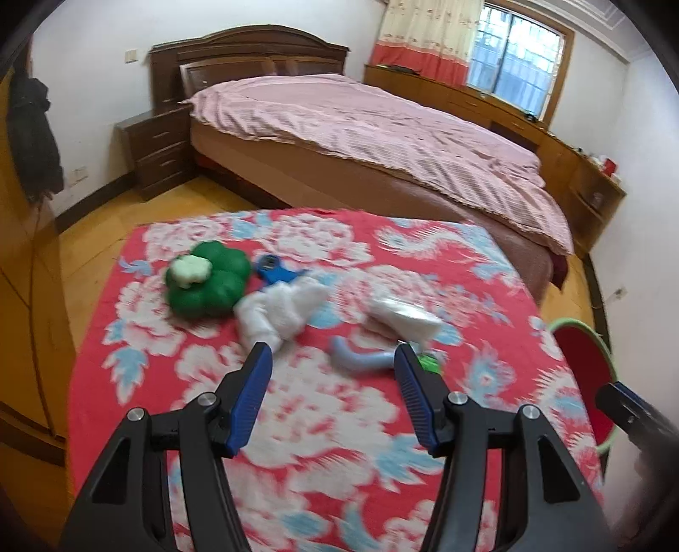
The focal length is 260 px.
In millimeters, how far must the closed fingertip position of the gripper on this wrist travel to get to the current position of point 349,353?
76

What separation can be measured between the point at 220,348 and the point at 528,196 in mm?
883

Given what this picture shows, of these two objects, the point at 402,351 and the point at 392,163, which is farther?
the point at 392,163

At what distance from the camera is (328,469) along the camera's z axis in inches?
6.00

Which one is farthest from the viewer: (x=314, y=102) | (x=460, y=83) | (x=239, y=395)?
(x=460, y=83)

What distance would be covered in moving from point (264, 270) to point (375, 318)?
0.402 feet

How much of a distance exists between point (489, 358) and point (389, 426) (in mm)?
134

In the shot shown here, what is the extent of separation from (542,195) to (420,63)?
2.765m

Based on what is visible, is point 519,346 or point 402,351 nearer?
point 402,351

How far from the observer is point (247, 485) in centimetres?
13.5

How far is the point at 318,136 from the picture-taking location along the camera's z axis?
850 mm

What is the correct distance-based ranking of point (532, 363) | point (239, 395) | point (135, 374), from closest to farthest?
point (239, 395) → point (135, 374) → point (532, 363)

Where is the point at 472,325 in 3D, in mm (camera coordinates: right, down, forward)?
(149, 49, 257)

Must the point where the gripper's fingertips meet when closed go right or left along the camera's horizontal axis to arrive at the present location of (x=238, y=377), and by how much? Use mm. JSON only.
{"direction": "left", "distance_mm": 37}

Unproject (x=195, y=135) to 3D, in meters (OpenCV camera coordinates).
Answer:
(-0.818, -0.845, 1.184)

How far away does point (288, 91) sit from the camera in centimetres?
132.0

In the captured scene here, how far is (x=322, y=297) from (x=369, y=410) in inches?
3.89

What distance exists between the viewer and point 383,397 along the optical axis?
0.644 feet

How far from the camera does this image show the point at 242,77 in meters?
1.405

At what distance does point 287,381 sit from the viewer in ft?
0.644

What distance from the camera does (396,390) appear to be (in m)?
0.201

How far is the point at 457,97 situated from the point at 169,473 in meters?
3.300

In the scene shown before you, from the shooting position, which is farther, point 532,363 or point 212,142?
point 212,142

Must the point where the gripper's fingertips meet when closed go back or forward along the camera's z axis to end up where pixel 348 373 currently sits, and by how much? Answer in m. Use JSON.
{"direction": "forward", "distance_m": 0.077}

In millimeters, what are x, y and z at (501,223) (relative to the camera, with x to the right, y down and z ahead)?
(479, -167, 635)

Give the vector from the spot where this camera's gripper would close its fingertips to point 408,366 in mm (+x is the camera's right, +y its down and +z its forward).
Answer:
(29, 0, -32)

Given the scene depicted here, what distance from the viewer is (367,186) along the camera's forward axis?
0.794 meters
